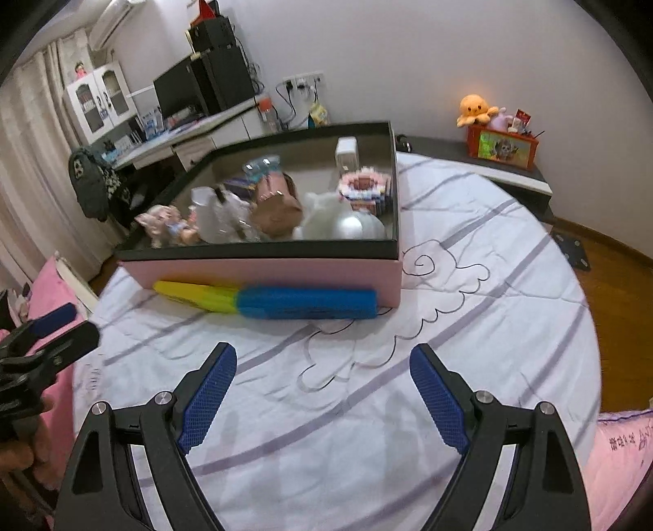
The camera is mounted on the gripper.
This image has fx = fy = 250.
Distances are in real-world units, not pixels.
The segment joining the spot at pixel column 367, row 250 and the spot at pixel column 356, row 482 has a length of 0.129 m.
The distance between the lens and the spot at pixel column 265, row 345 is 0.171 m.
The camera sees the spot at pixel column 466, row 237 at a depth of 0.193 m.
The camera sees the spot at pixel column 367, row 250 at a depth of 0.137 m.
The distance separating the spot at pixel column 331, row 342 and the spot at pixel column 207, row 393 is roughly 0.096 m.
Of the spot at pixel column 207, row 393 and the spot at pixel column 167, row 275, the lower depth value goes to the spot at pixel column 207, row 393.
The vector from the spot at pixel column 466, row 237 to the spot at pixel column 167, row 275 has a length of 0.273 m.
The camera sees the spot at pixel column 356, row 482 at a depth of 0.102 m.
